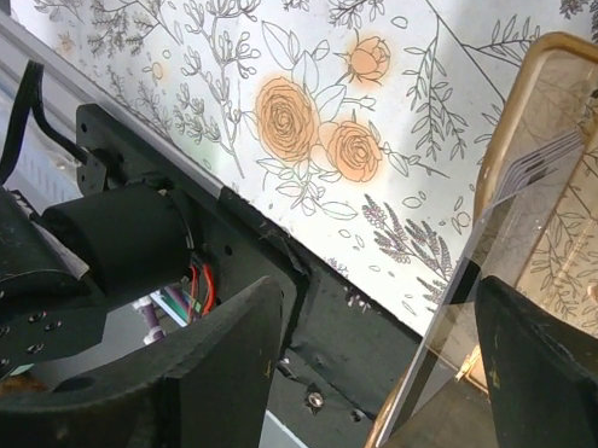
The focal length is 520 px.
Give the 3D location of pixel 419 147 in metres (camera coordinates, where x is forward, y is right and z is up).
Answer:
(0.203, 0.048, 0.030)

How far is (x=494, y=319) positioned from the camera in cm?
11.8

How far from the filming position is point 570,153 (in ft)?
0.50

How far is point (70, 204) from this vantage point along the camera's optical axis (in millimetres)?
285

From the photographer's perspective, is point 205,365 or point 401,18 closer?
point 205,365

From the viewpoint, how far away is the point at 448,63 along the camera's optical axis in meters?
0.18

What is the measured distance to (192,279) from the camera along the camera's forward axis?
12.53 inches

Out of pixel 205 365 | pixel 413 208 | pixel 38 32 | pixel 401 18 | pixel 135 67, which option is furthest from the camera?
pixel 38 32

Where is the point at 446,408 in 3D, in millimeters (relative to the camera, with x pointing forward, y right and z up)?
(214, 62, -78)

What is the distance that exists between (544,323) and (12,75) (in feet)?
1.43

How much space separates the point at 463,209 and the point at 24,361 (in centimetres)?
19.9

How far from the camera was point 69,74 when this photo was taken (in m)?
0.37

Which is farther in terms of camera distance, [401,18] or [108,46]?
[108,46]

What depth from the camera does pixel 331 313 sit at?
0.27 meters

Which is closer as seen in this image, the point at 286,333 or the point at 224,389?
the point at 224,389

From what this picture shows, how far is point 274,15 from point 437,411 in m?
0.18

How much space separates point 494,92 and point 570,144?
37 mm

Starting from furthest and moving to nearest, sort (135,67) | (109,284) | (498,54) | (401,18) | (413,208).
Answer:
(135,67) → (109,284) → (413,208) → (401,18) → (498,54)

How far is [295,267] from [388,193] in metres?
0.07

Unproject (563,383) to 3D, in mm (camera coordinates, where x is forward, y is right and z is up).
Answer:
(72, 39, -24)

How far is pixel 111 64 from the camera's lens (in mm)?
332

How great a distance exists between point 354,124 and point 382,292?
0.256 ft

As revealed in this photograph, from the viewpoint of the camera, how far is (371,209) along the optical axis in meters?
0.23
